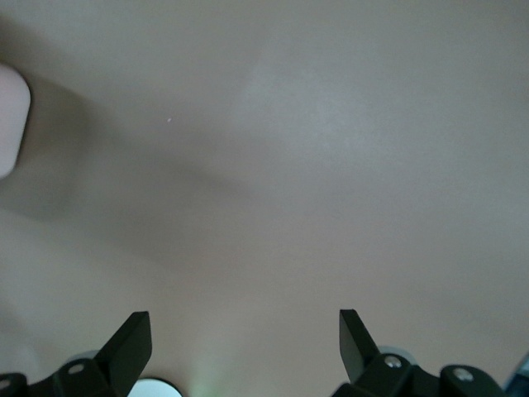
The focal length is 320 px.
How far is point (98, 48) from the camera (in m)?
0.515
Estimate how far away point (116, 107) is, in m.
0.539
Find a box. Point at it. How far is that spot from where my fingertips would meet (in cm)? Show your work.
Where the fingertips would meet: at (245, 316), depth ~ 16.4 cm
Box: at (11, 115), depth ~ 48.9 cm
Ahead = object depth - fingertip depth = 48.9 - 16.4 = 32.5 cm
Right of the fingertips ~ -38.3 cm
Down from the fingertips ~ -19.0 cm
Total distance = sqrt(ahead**2 + right**2 + down**2) = sqrt(32.5**2 + (-38.3)**2 + (-19.0)**2) = 53.7 cm
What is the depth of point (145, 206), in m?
0.584
